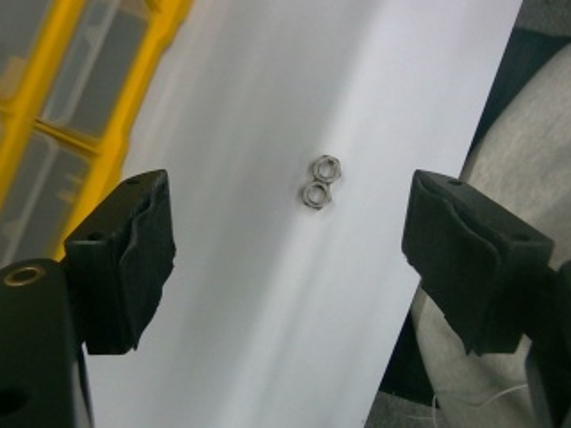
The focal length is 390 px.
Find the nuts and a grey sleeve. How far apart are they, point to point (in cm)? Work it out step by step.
Nuts: pixel (320, 182), depth ~ 30.1 cm
Grey sleeve: pixel (564, 132), depth ~ 31.7 cm
Offset in the image plane ~ 21.0 cm
Depth offset = 31.7 - 30.1 = 1.6 cm
Straight-line distance = sqrt(offset in the image plane**2 + depth offset**2) = sqrt(21.0**2 + 1.6**2) = 21.1 cm
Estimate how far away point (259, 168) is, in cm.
31.5
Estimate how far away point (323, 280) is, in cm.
30.5
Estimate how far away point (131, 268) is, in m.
0.082
